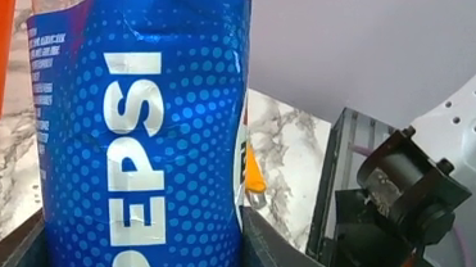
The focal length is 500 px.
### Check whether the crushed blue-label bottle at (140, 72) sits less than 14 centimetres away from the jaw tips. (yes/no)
Yes

